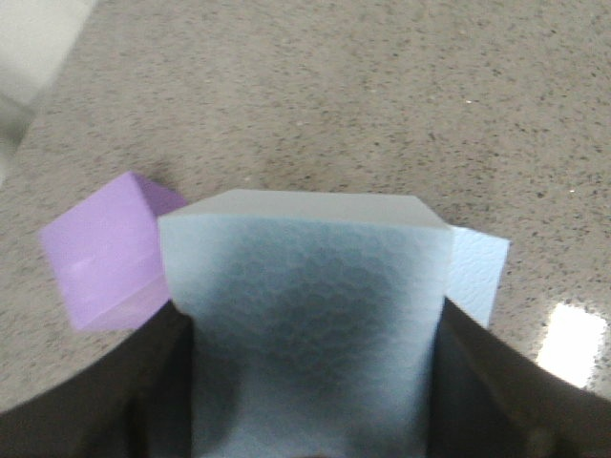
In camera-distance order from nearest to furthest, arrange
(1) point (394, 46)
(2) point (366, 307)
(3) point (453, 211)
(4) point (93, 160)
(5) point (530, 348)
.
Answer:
(2) point (366, 307) < (5) point (530, 348) < (3) point (453, 211) < (1) point (394, 46) < (4) point (93, 160)

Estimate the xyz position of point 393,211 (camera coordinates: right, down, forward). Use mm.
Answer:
(20, 1, 108)

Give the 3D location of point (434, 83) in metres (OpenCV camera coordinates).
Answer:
(0.077, -0.074, 0.281)

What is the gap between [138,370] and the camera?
0.078m

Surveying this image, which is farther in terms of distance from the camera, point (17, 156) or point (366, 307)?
point (17, 156)

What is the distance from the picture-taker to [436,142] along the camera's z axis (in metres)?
0.273

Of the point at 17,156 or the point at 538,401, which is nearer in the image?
the point at 538,401

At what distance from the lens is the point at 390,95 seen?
0.286m

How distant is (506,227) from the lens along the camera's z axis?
0.254 meters

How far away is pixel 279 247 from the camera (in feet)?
0.303

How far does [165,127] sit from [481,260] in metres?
0.220

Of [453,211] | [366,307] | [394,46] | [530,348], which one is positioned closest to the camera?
[366,307]

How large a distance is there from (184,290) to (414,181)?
0.647 ft

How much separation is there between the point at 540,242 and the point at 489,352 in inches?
7.39

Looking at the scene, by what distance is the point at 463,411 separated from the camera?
0.269ft

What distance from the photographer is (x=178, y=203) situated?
0.920 ft

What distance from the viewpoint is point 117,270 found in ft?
0.763

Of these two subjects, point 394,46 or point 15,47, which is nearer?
point 394,46

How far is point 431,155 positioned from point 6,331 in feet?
0.956

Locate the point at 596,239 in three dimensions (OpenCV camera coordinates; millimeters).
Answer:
(149, 16, 243)

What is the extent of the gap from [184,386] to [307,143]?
21.2 cm

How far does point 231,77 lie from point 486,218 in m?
0.184

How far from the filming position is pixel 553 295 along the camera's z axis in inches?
9.50
